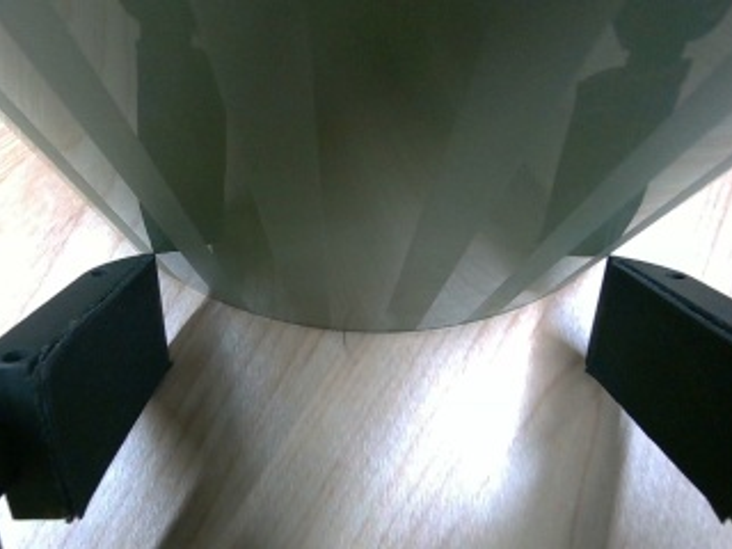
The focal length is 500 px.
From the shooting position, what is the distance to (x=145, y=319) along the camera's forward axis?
80 mm

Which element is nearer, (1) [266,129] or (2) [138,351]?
(1) [266,129]

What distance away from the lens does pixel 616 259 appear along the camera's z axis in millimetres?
87

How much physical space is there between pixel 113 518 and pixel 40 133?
2.59 inches

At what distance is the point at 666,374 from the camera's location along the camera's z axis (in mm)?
75

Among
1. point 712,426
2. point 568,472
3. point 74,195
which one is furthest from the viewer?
point 74,195

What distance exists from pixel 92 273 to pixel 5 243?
0.045 meters

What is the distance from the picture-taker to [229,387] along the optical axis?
0.095 metres

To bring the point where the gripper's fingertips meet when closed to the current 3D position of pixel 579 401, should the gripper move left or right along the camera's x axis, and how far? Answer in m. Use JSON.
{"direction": "right", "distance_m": 0.038}

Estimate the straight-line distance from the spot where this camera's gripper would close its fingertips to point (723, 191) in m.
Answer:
0.086

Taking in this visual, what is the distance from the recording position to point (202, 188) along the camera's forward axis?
0.059 m

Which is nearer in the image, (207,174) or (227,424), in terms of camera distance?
(207,174)

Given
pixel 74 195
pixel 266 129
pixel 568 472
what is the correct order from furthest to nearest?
pixel 74 195, pixel 568 472, pixel 266 129

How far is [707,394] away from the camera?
0.226 ft

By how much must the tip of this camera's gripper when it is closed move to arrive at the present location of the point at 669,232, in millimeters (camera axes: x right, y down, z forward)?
(65, -17, 2)

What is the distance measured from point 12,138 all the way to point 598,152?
0.132m

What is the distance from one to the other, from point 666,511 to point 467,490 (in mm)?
35

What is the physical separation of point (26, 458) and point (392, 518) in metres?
0.058

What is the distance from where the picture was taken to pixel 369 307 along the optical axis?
0.084 meters

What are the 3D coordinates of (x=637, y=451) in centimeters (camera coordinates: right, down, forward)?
(5.0, 3.3, 9.4)

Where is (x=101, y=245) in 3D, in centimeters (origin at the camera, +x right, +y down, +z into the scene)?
(-5.9, -0.6, 10.7)

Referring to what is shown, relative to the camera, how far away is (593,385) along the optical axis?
99 mm

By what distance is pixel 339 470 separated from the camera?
0.295ft

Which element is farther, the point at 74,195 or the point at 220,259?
the point at 74,195

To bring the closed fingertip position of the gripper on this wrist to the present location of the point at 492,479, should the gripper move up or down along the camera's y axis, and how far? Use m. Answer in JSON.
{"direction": "down", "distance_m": 0.029}

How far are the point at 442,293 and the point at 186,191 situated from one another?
42 mm

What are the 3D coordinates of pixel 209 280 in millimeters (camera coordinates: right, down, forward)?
(-28, 1, 87)
